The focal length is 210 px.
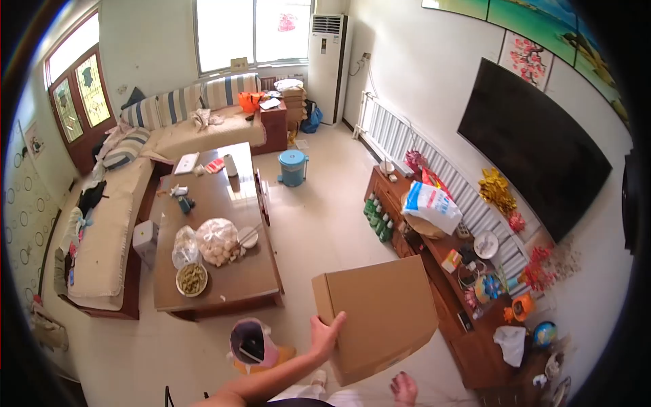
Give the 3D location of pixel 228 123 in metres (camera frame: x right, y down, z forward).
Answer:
(-1.094, -0.921, 2.149)

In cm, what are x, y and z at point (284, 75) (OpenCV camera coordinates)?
(-53.7, -182.9, 257.1)

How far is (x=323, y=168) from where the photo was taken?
236.8 centimetres

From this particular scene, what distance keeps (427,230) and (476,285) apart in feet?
1.709

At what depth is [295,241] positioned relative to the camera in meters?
1.632

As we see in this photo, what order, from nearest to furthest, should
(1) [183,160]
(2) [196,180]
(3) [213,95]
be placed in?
(2) [196,180] < (1) [183,160] < (3) [213,95]

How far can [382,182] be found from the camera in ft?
5.552

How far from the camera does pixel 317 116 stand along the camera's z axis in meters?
2.693

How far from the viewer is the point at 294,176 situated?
2037 millimetres

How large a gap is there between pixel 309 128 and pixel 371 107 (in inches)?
34.30

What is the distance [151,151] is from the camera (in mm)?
1926

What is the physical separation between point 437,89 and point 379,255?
145.7 centimetres

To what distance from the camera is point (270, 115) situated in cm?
210.8

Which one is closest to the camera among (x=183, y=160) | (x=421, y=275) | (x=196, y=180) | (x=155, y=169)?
(x=421, y=275)

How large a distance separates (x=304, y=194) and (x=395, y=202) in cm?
90.9

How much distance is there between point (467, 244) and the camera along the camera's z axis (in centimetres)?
125.1

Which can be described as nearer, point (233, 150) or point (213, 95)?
point (233, 150)

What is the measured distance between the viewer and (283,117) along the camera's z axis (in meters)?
2.135

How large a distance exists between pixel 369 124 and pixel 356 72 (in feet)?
2.429

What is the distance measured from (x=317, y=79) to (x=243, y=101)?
100.7 cm

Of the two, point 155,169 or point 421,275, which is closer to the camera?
point 421,275

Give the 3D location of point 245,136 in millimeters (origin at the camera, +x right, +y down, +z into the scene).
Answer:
(-855, -744, 2168)

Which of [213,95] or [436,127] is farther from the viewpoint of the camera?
[213,95]
